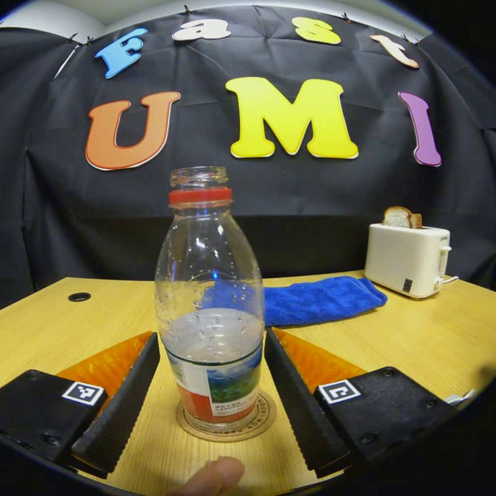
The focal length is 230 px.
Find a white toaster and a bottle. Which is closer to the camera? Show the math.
White toaster: at (407, 250), depth ≈ 33.8 cm
Bottle: at (208, 302), depth ≈ 9.8 cm
Comparison: 9.8 < 33.8
Answer: bottle
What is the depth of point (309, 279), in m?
0.508
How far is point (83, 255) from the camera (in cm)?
57.9
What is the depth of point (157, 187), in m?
0.523
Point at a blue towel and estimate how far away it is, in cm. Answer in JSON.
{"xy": [333, 299], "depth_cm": 33.8}
